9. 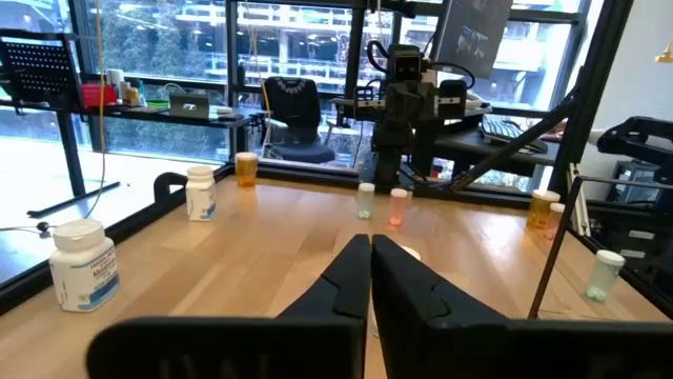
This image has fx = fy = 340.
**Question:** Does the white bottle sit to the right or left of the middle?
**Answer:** left

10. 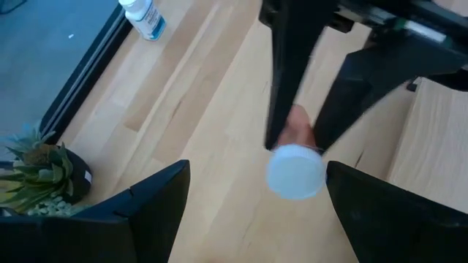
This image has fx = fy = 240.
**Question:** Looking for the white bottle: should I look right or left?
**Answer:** left

